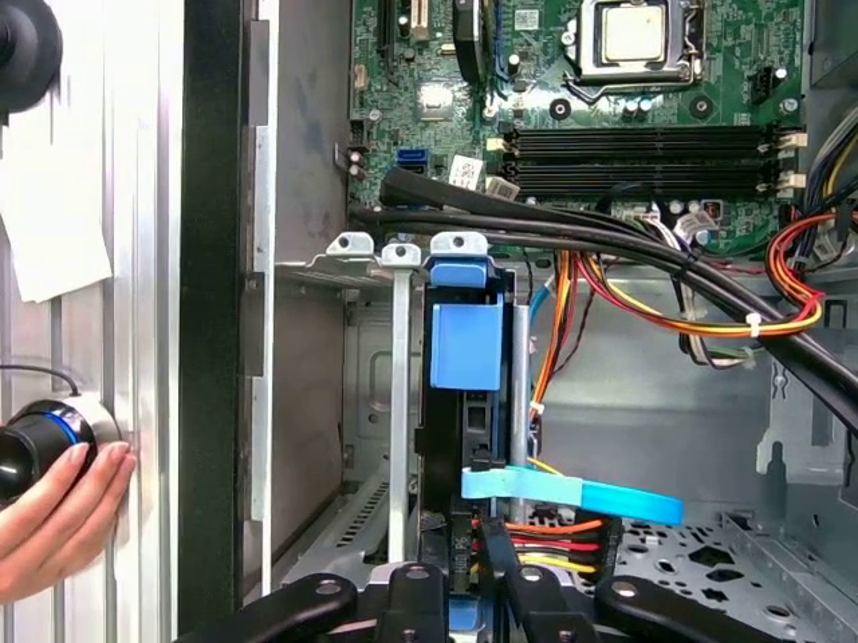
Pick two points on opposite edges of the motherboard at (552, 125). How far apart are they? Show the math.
Actual size ≈ 23.9 cm
Edges: (352, 123), (801, 128)
Size in the image = √((801 - 352)² + (128 - 123)²) = 449 px
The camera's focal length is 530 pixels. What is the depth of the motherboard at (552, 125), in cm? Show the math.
Distance from the camera = focal length · actual size / size in the image = 530 · 23.9 / 449 = 28.2 cm
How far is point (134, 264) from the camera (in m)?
0.348
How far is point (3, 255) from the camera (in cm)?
36.1
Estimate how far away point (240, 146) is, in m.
0.155
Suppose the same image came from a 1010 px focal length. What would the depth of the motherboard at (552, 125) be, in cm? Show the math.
Distance from the camera = focal length · actual size / size in the image = 1010 · 23.9 / 449 = 53.8 cm
